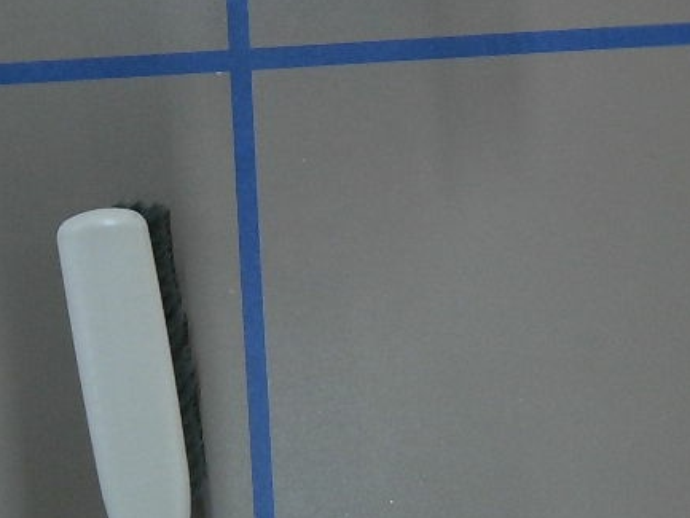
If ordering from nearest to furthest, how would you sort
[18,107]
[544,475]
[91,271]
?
[91,271] < [18,107] < [544,475]

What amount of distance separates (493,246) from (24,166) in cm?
22.5

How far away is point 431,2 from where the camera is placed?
340 millimetres

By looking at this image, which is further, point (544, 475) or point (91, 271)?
point (544, 475)

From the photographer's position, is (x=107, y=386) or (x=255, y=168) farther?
(x=255, y=168)

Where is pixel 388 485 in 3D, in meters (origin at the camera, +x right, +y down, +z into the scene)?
(0.021, 0.110, 0.361)

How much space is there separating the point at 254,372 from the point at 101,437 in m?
0.08

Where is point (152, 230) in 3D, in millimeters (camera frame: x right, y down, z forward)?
(-92, -14, 347)

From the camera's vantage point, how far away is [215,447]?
0.36m

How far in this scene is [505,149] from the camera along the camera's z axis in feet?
1.14

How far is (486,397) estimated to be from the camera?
0.36 metres

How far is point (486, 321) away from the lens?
355 millimetres

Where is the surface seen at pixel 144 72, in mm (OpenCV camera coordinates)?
(-94, -87, 338)

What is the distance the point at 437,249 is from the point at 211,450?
0.15 metres

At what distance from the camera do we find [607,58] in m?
0.34

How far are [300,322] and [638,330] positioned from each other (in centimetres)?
16.0

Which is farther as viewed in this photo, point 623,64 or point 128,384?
point 623,64

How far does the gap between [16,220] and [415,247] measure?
0.19 m

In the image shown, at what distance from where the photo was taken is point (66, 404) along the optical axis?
354 millimetres

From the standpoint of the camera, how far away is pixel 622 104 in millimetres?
347

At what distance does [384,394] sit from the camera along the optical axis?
1.171 feet

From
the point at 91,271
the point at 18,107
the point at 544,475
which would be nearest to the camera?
the point at 91,271

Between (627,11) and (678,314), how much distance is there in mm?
143
